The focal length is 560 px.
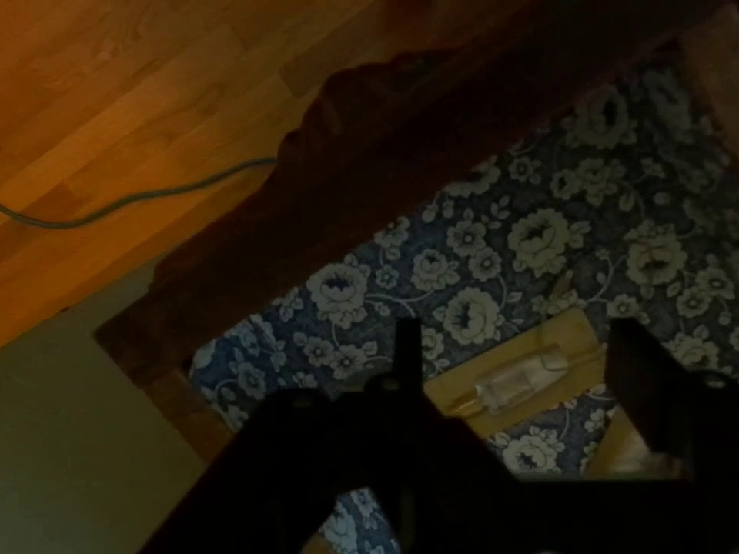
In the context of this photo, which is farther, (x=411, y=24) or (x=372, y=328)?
(x=411, y=24)

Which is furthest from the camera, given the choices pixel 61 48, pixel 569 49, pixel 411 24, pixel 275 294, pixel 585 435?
pixel 61 48

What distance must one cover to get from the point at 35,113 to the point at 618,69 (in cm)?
123.5

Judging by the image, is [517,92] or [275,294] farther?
[275,294]

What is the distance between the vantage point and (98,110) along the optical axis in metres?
1.110

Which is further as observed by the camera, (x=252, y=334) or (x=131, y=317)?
(x=252, y=334)

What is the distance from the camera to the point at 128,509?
37.6 centimetres

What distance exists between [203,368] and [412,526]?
9.1 centimetres

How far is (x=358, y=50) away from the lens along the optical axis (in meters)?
1.030

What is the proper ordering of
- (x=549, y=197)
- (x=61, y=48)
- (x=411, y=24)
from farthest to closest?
1. (x=61, y=48)
2. (x=411, y=24)
3. (x=549, y=197)

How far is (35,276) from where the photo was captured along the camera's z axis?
4.062ft

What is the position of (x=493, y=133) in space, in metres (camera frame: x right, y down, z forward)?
(0.030, -0.034, 0.133)

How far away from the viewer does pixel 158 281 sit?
6.25 inches

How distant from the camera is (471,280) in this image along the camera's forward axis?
0.199 m

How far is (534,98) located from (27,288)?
1.350 metres

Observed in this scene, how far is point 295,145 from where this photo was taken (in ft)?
0.542

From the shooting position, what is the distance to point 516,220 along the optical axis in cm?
19.2

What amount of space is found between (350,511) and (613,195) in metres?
0.141

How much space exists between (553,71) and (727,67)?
40mm

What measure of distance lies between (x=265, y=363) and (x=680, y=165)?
15.0cm

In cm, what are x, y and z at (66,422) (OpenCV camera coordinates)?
(-19.2, 9.3, 37.7)

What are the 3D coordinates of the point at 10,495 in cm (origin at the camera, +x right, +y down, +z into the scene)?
(-19.4, 11.9, 32.4)

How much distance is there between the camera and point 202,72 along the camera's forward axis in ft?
3.511
